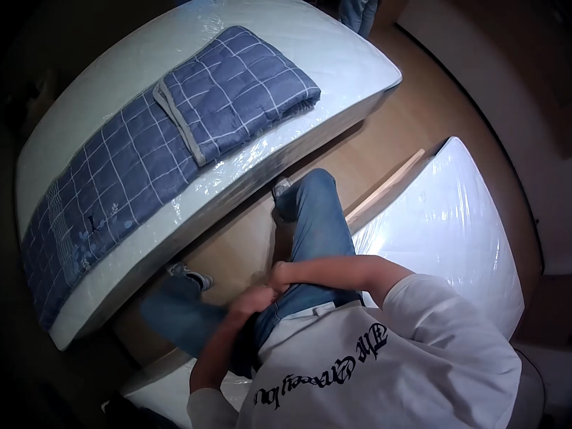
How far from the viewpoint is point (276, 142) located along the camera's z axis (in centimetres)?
59.9

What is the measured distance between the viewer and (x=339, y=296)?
437mm

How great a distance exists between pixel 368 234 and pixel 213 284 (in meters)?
0.713

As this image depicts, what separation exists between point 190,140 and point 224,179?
0.468 feet

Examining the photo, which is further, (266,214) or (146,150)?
(266,214)

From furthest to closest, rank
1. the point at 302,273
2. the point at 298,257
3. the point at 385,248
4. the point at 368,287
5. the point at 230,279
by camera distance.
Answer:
the point at 230,279 > the point at 385,248 > the point at 298,257 > the point at 302,273 > the point at 368,287

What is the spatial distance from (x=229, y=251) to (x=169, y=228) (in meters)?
0.473

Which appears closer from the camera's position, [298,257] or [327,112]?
[298,257]

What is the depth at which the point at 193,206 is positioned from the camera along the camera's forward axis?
55.5 centimetres

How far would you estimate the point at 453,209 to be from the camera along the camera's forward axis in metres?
0.595

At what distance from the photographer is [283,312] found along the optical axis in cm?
43.5

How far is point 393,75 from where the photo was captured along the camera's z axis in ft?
2.227

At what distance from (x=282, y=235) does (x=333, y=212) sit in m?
0.513

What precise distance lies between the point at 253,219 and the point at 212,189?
47.0 centimetres

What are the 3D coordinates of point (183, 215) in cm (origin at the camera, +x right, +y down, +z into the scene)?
(-27.6, 0.4, 54.7)

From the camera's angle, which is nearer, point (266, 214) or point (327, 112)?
point (327, 112)

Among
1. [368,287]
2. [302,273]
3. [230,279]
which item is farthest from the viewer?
[230,279]

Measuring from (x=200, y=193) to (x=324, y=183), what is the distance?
332 mm

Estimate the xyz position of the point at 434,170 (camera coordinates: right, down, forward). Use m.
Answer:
(0.510, -0.153, 0.620)

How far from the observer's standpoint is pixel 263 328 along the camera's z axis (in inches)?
17.15

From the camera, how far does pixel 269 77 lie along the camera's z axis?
19.70 inches

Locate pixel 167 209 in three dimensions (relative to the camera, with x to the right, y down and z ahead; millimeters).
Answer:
(-327, -13, 546)

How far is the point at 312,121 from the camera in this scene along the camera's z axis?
24.34 inches
